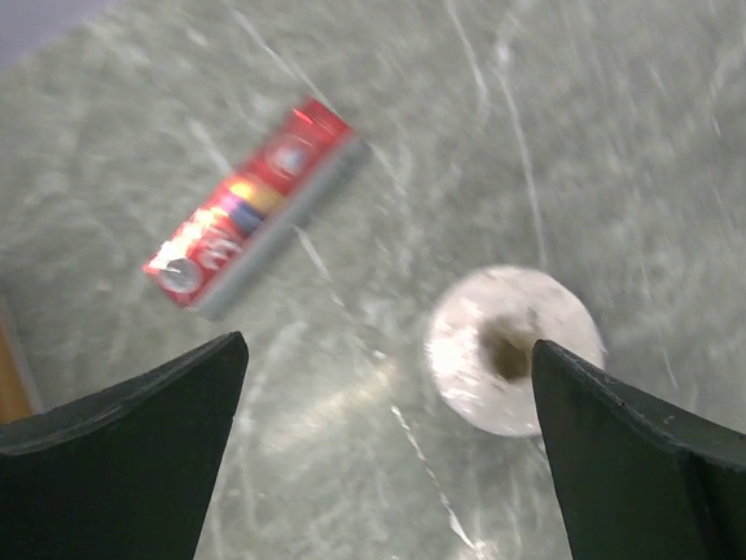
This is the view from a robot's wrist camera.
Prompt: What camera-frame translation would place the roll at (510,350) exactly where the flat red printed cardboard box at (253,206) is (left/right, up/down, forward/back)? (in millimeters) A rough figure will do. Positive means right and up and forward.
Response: -182, +101, +112

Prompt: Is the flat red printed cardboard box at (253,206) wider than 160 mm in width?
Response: no

